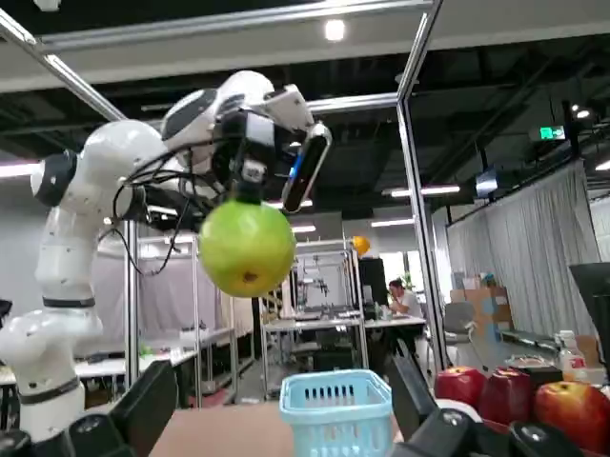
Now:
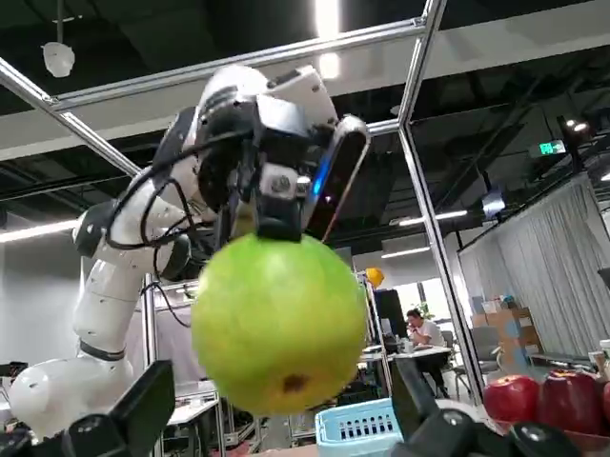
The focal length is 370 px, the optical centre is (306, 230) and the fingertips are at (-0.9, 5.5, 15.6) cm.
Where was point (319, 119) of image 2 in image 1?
[299, 123]
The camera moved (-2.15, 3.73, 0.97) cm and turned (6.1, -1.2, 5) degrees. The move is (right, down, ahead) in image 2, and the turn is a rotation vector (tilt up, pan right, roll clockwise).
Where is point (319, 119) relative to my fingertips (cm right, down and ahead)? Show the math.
In image 1: (299, 123)
Lens distortion: small
With the camera's turn undone = (299, 123) rotated by (-6.1, 1.2, -5) degrees = (299, 165)
Parallax in y = 165 - 119 = 46 px
Pixels from centre = 165 - 230 = -65 px
Depth = (focal length * move down - pixels from centre * move ahead) / parallax = (370 * 3.73 - (-65) * 0.97) / 46 = (1380.1 - (-63.05)) / 46 = 1443.15 / 46 = 31.4 cm
Right of the camera = (x - centre x) * depth / focal length = (319 - 306) * 31.4 / 370 = 1.1 cm
Down from the camera = (y - centre y) * depth / focal length = (119 - 230) * 31.4 / 370 = -9.4 cm
Offset = (right, down, depth) - fingertips = (1.1, -9.4, 31.4) - (-0.9, 5.5, 15.6) = (2.0, -14.9, 15.8) cm
Between the fingers? no
